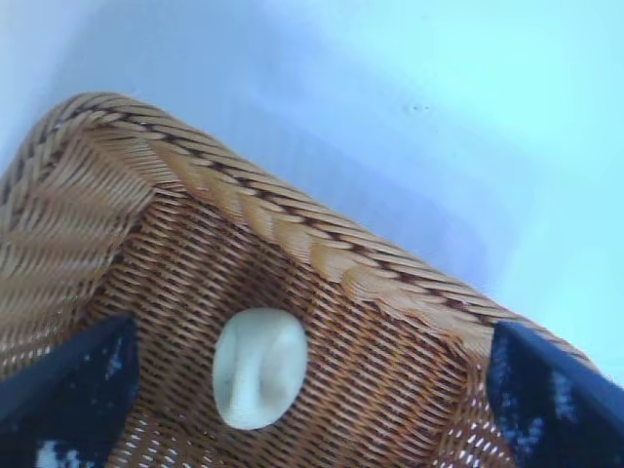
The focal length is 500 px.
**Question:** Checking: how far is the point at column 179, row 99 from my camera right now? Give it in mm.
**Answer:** Approximately 291 millimeters.

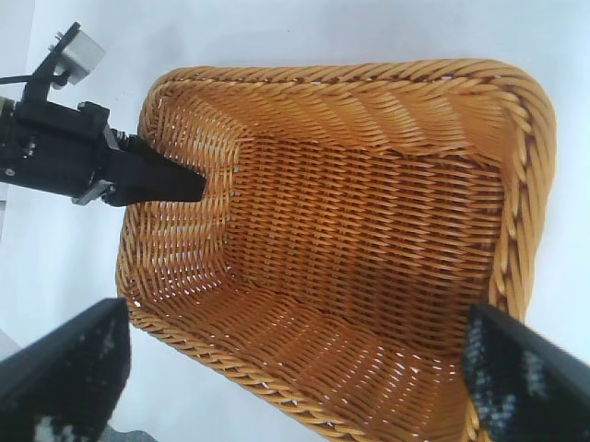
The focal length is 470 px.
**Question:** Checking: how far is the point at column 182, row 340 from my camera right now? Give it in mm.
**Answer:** Approximately 315 millimeters.

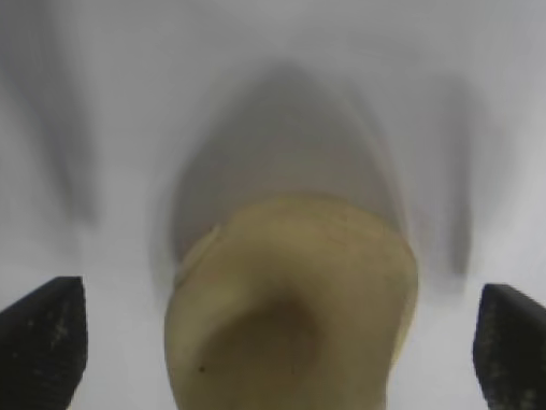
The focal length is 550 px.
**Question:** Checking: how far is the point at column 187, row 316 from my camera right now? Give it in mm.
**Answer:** Approximately 129 millimeters.

